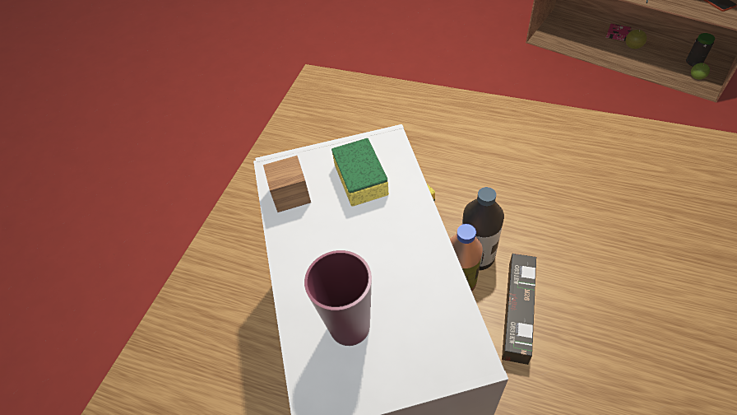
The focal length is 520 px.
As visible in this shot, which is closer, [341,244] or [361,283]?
[361,283]

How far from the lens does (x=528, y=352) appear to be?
0.84m

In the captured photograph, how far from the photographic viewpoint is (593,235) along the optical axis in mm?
1008

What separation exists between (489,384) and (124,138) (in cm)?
204.4

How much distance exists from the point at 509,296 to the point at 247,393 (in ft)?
1.57

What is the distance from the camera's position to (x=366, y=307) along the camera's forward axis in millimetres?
536

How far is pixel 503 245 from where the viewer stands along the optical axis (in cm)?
100.9

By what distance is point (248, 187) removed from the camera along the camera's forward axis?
1.15 m

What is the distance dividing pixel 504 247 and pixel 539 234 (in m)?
0.08

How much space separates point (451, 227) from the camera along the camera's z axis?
1045 mm

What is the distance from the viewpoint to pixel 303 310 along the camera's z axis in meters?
0.63

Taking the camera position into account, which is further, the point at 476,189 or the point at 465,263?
the point at 476,189

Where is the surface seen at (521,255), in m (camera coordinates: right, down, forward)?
(0.279, 0.088, 0.947)

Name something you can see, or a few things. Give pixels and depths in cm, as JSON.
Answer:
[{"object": "bottle", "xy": [485, 223], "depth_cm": 87.1}, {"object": "cube", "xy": [287, 184], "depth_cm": 69.1}, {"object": "cup", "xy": [340, 289], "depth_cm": 59.0}, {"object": "box", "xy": [520, 310], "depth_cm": 88.3}]

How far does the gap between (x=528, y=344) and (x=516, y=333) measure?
26 millimetres

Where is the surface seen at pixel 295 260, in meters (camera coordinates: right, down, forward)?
(-0.095, 0.069, 0.675)

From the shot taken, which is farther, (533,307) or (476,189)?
(476,189)

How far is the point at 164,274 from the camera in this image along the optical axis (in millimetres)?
1751
